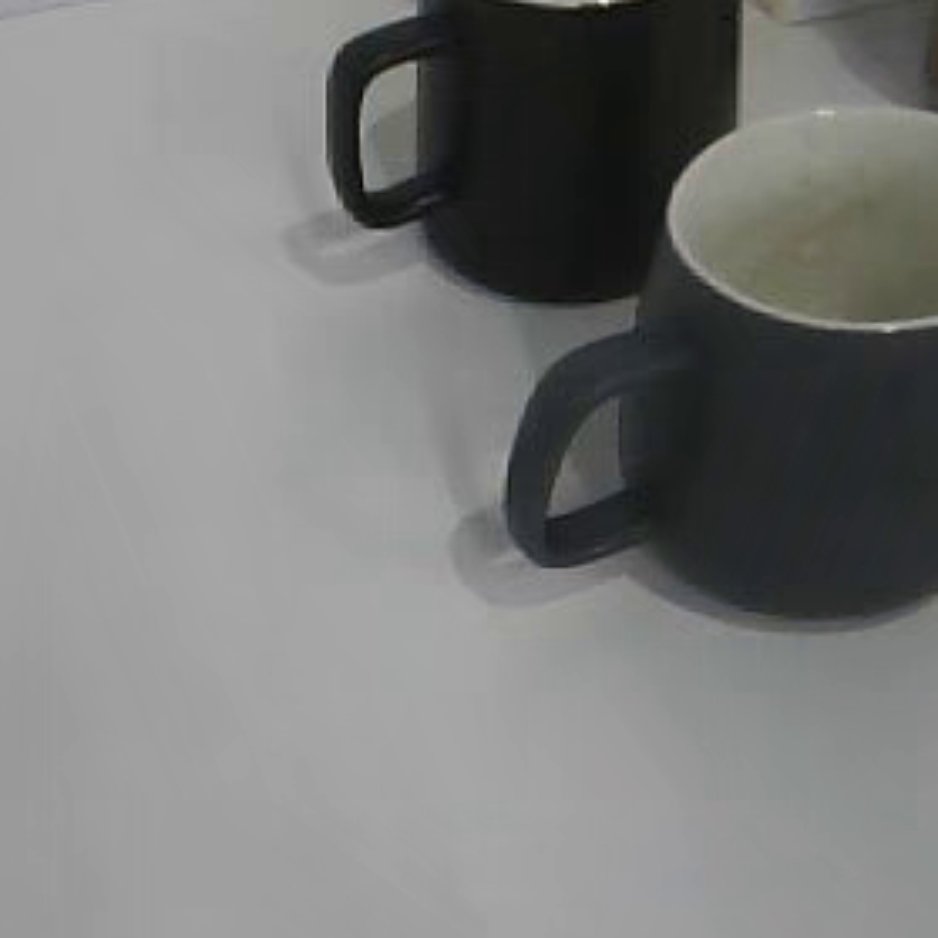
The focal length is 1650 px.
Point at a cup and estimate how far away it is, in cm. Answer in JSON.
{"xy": [576, 75], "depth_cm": 41.6}
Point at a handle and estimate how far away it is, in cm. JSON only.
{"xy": [418, 38], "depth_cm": 42.7}
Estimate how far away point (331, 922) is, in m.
0.335
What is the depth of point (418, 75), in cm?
45.0
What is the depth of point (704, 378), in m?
0.347
